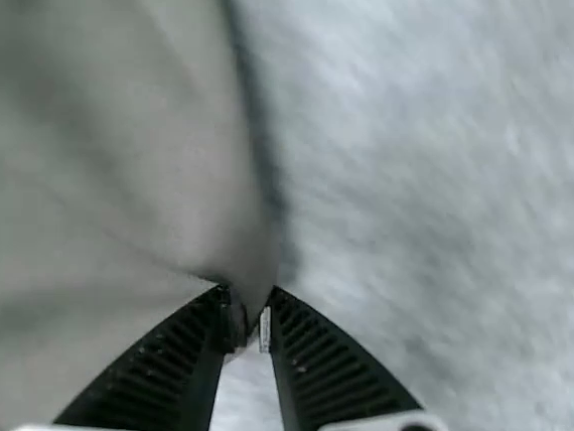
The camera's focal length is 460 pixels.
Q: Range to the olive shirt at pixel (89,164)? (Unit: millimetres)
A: 129 mm.
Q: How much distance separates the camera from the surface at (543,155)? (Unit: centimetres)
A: 12.8 cm.
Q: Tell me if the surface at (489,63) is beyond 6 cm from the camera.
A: Yes.
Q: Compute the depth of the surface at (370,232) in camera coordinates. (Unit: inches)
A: 5.3 in.
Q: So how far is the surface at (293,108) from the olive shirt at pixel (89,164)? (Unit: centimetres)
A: 6.0 cm.
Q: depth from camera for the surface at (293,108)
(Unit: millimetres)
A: 120 mm.
